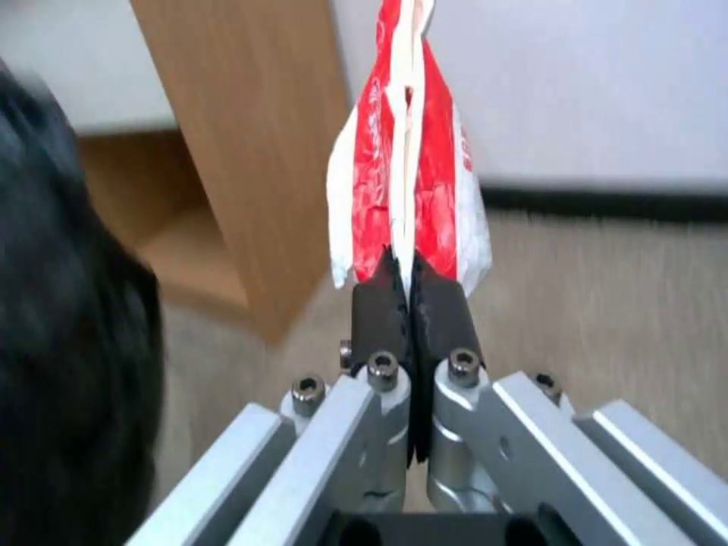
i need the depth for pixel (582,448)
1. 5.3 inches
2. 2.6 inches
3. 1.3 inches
2

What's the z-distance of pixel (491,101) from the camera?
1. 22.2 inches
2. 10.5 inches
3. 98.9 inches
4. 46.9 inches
1

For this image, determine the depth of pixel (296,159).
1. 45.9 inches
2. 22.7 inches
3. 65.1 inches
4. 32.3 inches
2

